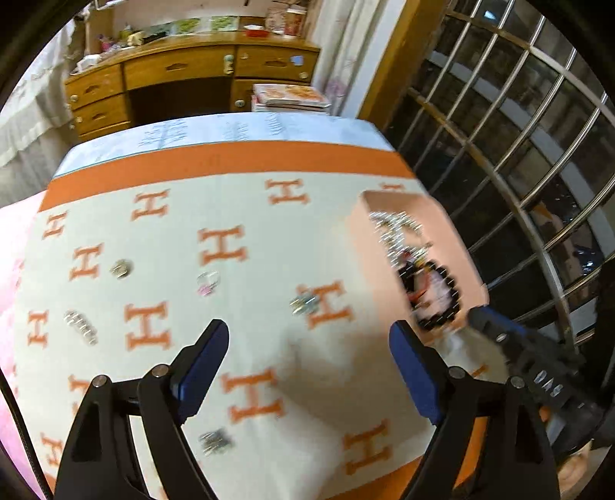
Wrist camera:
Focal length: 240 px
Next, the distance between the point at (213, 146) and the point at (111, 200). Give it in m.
approx. 0.171 m
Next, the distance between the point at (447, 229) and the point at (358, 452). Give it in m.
approx. 0.279 m
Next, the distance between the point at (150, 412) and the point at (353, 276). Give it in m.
approx. 0.225 m
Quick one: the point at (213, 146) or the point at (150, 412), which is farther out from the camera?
the point at (213, 146)
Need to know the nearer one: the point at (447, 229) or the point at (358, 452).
the point at (358, 452)
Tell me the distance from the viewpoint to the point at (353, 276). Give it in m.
approx. 0.250 m
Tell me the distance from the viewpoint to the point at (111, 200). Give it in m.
approx. 0.226 m
